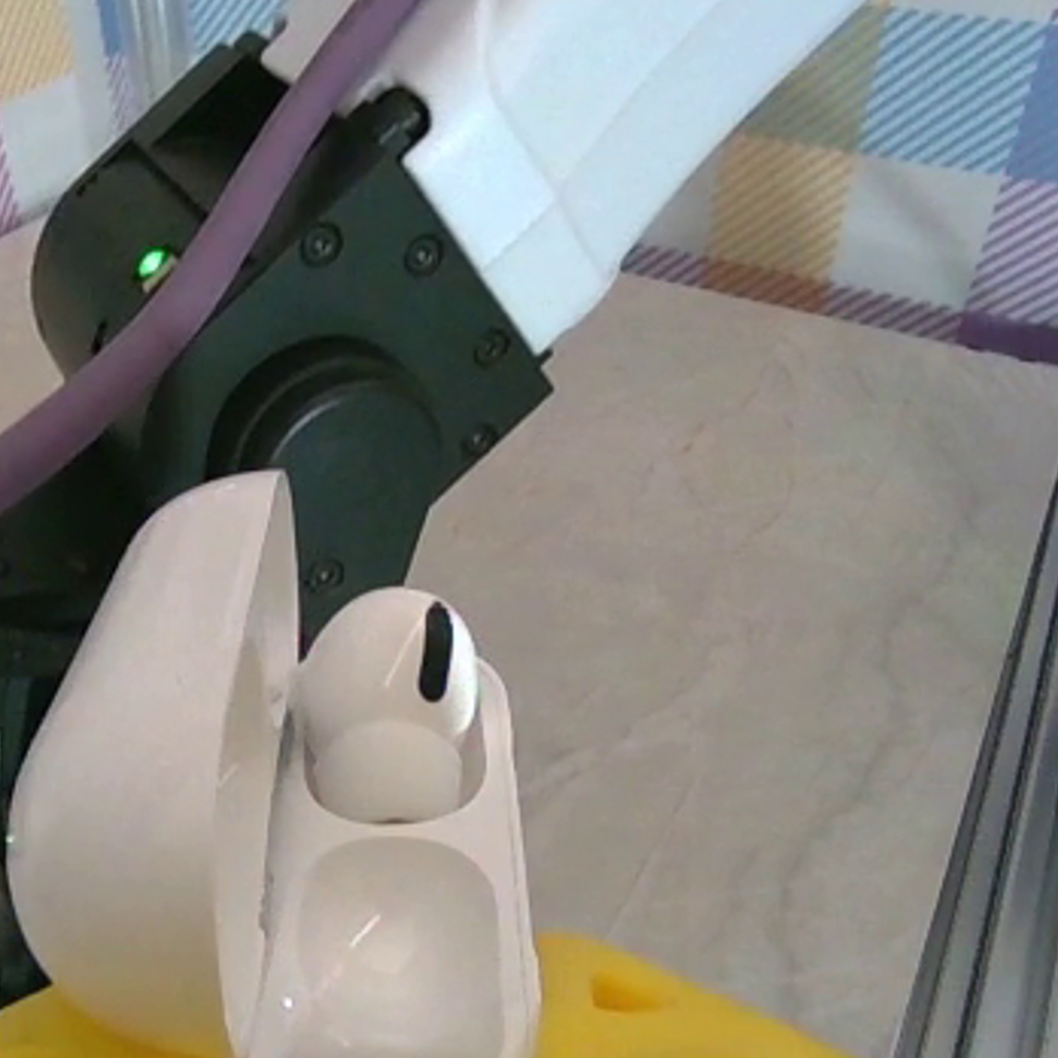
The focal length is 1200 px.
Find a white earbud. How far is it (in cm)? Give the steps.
Position in the image: (387, 679)
Edge pixels: (296, 706), (475, 706)
Span in the image = 475 - 296 = 179 px
Actual span: about 1.5 cm
Distance = focal length * actual span / span in the image = 1200 * 1.5 / 179 = 10.1 cm
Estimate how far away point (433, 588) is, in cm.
54.5
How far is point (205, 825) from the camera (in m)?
0.063
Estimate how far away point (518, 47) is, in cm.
17.3
